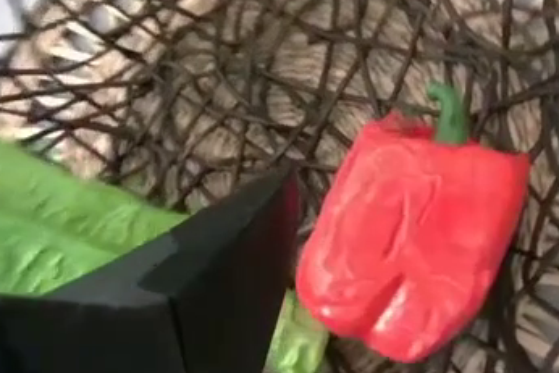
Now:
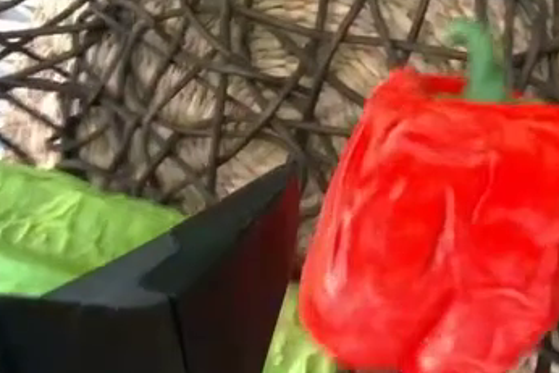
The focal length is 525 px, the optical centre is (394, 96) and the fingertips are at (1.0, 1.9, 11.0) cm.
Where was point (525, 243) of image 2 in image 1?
[457, 244]
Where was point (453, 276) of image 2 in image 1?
[404, 263]
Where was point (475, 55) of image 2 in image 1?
[443, 111]
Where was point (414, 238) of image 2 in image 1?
[379, 239]
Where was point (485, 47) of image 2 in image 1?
[450, 104]
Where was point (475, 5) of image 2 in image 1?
[444, 73]
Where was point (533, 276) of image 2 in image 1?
[462, 268]
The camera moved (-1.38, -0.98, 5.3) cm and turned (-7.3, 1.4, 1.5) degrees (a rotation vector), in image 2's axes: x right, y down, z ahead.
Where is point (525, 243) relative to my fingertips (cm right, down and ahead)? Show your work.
In image 1: (457, 244)
Lens distortion: small
With the camera's turn undone = (457, 244) rotated by (7.3, -1.4, -1.5) degrees = (445, 172)
Disparity in x = 445 − 525 = -80 px
Pixels from centre = 445 − 394 = 51 px
Depth = (focal length × move right − pixels from centre × move ahead) / disparity = (525 × (-1.38) − 51 × 5.3) / (-80) = (-724.5 − 270.3) / (-80) = -994.8 / (-80) = 12.4 cm
Right of the camera = (x − centre x) × depth / focal length = (525 − 394) × 12.4 / 525 = 3.1 cm
Down from the camera = (y − centre y) × depth / focal length = (243 − 96) × 12.4 / 525 = 3.5 cm
Offset = (right, down, depth) − fingertips = (3.1, 3.5, 12.4) − (1.0, 1.9, 11.0) = (2.1, 1.6, 1.4) cm
Between the fingers? no
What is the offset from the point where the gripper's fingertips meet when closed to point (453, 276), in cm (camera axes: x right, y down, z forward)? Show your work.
In image 1: (404, 263)
Lens distortion: small
With the camera's turn undone = (404, 263) rotated by (7.3, -1.4, -1.5) degrees = (394, 192)
Disparity in y = 192 − 276 = -84 px
Pixels from centre = 192 − 96 = 96 px
Depth = (focal length × move down − pixels from centre × move ahead) / disparity = (525 × (-0.98) − 96 × 5.3) / (-84) = (-514.5 − 508.8) / (-84) = -1023.3 / (-84) = 12.2 cm
Right of the camera = (x − centre x) × depth / focal length = (453 − 394) × 12.2 / 525 = 1.4 cm
Down from the camera = (y − centre y) × depth / focal length = (276 − 96) × 12.2 / 525 = 4.2 cm
Offset = (right, down, depth) − fingertips = (1.4, 4.2, 12.2) − (1.0, 1.9, 11.0) = (0.4, 2.3, 1.2) cm
Between the fingers? no
